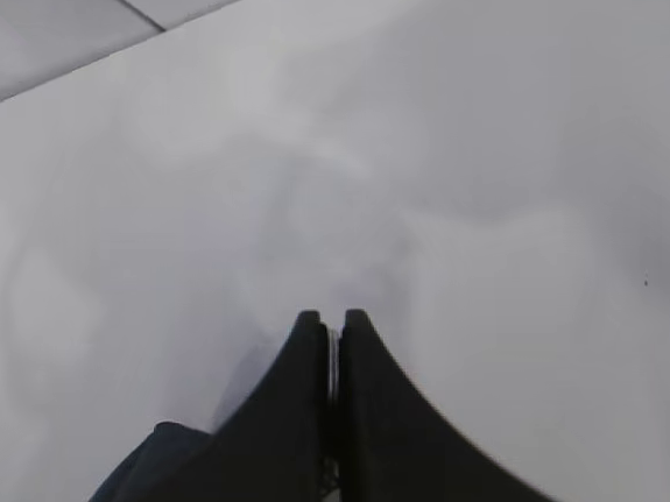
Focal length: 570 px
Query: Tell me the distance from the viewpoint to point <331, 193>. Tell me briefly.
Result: 24.5 centimeters from the camera.
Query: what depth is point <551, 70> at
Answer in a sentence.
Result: It's 21.4 centimeters away.
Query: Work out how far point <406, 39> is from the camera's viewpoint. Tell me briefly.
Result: Approximately 24.6 centimeters.
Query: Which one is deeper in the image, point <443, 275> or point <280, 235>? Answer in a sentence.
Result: The farther one is point <280, 235>.
